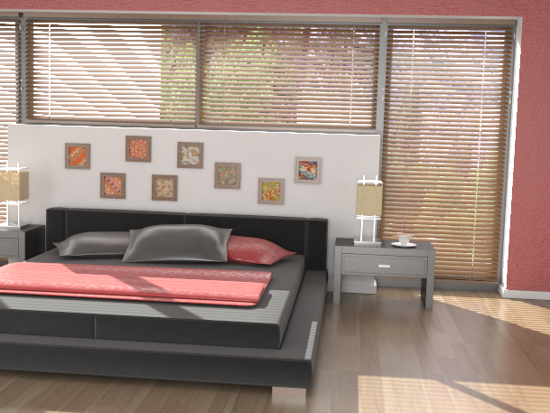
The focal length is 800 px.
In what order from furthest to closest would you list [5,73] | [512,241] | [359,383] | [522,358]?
[5,73], [512,241], [522,358], [359,383]

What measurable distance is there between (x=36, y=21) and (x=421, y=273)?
3633 millimetres

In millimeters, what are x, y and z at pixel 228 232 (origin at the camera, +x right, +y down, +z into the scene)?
(-332, 185, 5659)

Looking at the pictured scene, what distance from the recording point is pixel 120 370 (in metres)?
3.80

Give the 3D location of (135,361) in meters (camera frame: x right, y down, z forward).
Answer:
(-0.66, 0.73, 3.79)

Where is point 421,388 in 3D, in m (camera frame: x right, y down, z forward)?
(0.72, 0.89, 3.95)

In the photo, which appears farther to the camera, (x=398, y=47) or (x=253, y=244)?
(x=398, y=47)

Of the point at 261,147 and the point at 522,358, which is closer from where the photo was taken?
the point at 522,358

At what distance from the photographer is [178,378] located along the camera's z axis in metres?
3.78

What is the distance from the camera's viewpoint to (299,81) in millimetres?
6351

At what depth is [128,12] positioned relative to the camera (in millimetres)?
6264

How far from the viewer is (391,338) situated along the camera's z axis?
15.9 ft

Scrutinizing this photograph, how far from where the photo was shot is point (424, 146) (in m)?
6.25

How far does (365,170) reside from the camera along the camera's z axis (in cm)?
603

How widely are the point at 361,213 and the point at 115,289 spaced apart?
2114 millimetres

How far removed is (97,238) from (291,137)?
64.1 inches

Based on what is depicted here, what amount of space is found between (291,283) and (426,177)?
6.28ft

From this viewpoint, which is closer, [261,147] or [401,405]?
[401,405]

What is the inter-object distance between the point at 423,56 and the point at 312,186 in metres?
1.32

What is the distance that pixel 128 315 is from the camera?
3.94 meters

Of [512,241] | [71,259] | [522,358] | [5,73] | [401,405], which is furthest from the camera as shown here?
[5,73]

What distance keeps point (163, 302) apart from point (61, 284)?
1.95 feet

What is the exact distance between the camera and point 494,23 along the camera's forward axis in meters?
6.08
